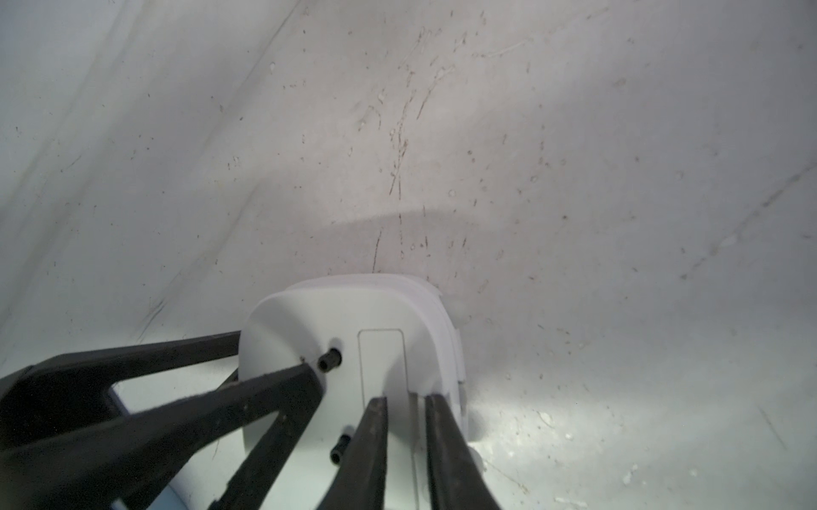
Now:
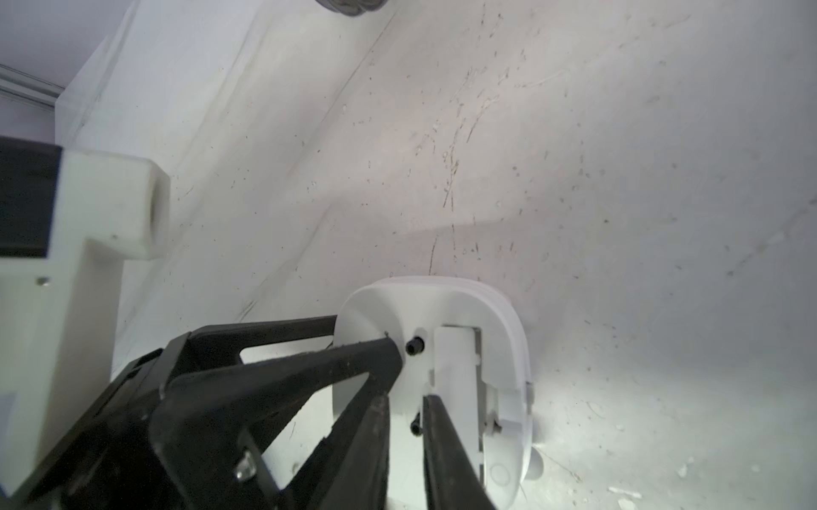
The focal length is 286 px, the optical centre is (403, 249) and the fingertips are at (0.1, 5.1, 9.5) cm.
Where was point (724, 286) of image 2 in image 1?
[678, 290]
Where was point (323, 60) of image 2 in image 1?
[245, 4]
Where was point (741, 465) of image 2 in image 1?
[680, 470]
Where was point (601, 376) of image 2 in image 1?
[553, 384]
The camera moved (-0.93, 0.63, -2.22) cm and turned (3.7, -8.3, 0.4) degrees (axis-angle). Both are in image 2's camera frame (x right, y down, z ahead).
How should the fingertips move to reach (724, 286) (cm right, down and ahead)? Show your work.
In image 1: (678, 290)
Lens distortion: small
Corrected for the turn = (678, 290) rotated by (-3.7, 8.3, -0.4) degrees = (776, 316)
Parallax in x = 776 - 724 = 52 px
Pixels from centre = 776 - 403 = 373 px
Depth = (focal length * move right - pixels from centre * move ahead) / parallax = (286 * (-0.93) - 373 * (-2.22)) / 52 = (-265.98 - (-828.06)) / 52 = 562.08 / 52 = 10.8 cm
Right of the camera = (x - centre x) * depth / focal length = (724 - 403) * 10.8 / 286 = 12.1 cm
Down from the camera = (y - centre y) * depth / focal length = (286 - 249) * 10.8 / 286 = 1.4 cm
Offset = (right, down, depth) - fingertips = (12.1, 1.4, 10.8) - (0.1, 5.1, 9.5) = (12.0, -3.7, 1.3) cm
If I closed now, would that point be between the fingertips? no
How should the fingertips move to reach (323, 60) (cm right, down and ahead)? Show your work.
In image 1: (245, 4)
Lens distortion: small
Corrected for the turn = (245, 4) rotated by (-3.7, 8.3, -0.4) degrees = (300, 49)
Parallax in x = 300 - 323 = -23 px
Pixels from centre = 300 - 403 = -103 px
Depth = (focal length * move right - pixels from centre * move ahead) / parallax = (286 * (-0.93) - (-103) * (-2.22)) / (-23) = (-265.98 - 228.66) / (-23) = -494.64 / (-23) = 21.5 cm
Right of the camera: about -6.0 cm
Down from the camera: about -13.2 cm
Offset = (right, down, depth) - fingertips = (-6.0, -13.2, 21.5) - (0.1, 5.1, 9.5) = (-6.1, -18.3, 12.0) cm
If I closed now, would that point be between the fingertips? no
